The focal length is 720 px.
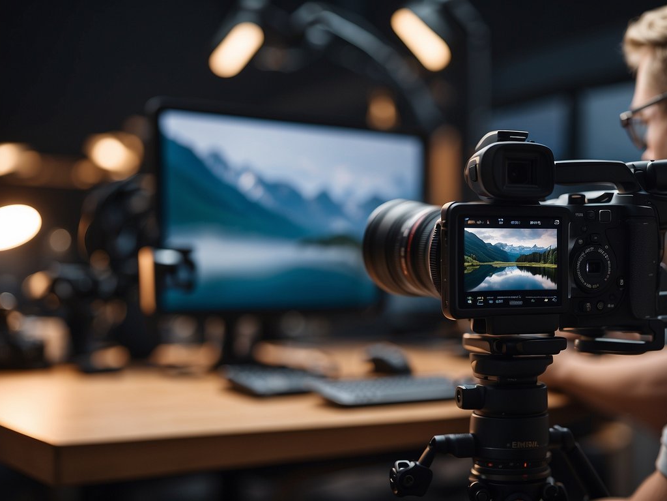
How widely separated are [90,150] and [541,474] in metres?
4.14

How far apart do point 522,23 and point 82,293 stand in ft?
14.1

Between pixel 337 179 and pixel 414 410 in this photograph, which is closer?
pixel 414 410

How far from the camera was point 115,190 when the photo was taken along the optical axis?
61.6 inches

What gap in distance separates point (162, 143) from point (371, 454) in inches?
27.4

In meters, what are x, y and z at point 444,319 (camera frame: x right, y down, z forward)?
(0.30, 0.18, 1.94)

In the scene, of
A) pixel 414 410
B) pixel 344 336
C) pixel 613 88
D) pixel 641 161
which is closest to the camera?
pixel 641 161

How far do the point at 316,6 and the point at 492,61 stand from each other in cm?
362

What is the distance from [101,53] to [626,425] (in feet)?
14.2

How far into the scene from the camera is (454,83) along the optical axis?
7.31ft

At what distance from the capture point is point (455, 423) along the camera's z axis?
3.52 feet

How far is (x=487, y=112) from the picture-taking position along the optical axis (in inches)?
88.3

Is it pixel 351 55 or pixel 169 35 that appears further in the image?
pixel 169 35

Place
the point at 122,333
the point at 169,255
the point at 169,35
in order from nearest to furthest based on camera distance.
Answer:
the point at 169,255 → the point at 122,333 → the point at 169,35

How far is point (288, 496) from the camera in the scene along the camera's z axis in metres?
1.28

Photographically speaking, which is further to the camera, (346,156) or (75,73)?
(75,73)

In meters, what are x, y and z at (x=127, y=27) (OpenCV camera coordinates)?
(-1.47, -1.60, 5.20)

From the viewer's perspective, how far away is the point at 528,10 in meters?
4.96

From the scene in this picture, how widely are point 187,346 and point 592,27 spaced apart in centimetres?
379

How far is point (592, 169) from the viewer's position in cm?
72

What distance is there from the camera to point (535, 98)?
207 inches

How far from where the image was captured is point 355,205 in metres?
1.60

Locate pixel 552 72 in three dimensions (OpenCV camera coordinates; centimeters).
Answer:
(153, -124, 504)
